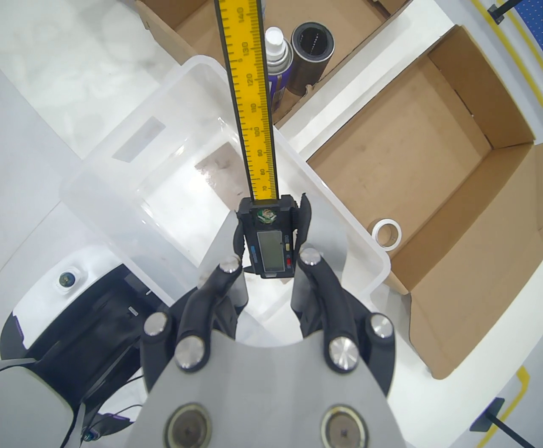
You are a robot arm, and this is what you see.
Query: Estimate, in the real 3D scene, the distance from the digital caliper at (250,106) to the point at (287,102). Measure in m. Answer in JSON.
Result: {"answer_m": 0.233}
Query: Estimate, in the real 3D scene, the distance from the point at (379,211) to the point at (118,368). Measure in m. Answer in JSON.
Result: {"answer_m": 0.945}
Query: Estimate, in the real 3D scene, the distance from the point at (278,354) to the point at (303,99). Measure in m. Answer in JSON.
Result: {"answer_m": 0.254}
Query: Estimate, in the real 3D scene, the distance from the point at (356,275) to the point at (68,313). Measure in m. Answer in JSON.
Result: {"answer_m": 0.869}
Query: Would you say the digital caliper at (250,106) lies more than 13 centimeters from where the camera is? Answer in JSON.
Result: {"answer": false}
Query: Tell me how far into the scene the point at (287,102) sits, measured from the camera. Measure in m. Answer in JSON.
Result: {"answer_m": 0.289}
